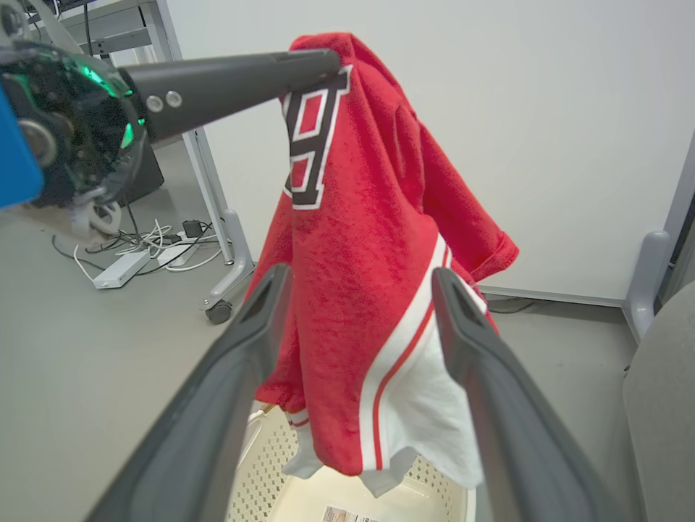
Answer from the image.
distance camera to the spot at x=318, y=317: 0.161 meters
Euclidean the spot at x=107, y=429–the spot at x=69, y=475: 0.094 meters
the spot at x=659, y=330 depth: 0.406 meters
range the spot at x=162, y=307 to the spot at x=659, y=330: 1.124 meters
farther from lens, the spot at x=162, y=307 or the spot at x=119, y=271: the spot at x=119, y=271
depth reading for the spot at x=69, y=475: 0.629 meters
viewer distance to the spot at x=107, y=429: 0.704 meters
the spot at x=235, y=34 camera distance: 0.705 meters
